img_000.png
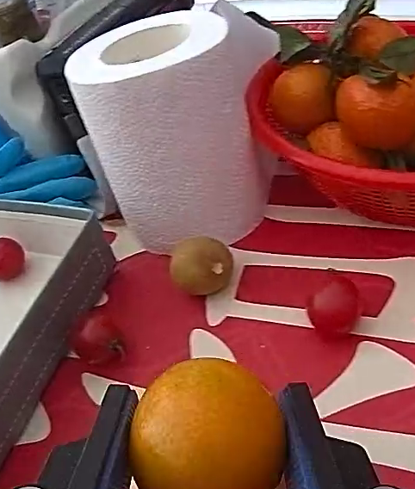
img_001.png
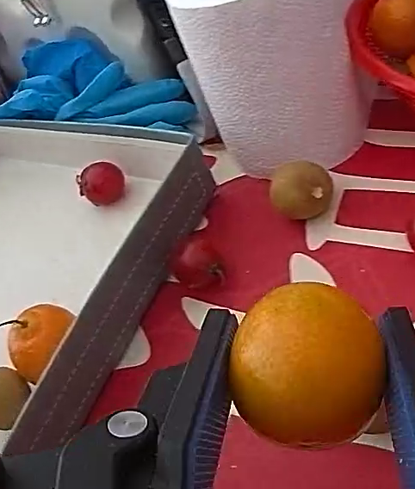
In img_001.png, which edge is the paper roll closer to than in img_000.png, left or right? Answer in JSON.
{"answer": "right"}
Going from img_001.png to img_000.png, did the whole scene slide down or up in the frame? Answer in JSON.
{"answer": "down"}
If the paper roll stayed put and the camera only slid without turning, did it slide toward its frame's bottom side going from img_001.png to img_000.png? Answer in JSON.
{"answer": "no"}
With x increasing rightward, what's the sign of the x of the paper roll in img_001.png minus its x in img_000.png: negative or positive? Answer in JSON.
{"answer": "positive"}
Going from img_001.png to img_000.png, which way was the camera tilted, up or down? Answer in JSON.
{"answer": "up"}
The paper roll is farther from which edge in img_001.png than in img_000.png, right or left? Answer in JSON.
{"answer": "left"}
